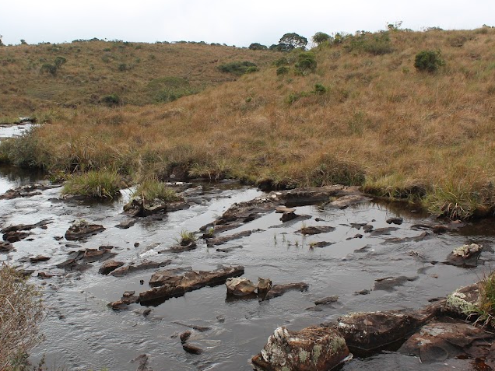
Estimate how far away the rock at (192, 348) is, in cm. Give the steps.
Opposite edges: (181, 344), (202, 352)
True span ≈ 30.2 cm
Apparent span = sqrt((202 - 181)^2 + (352 - 344)^2) = 22 px
Focal length ≈ 460 px
Distance = focal length * true span / apparent span = 460 * 30.2 / 22 = 631.5 cm
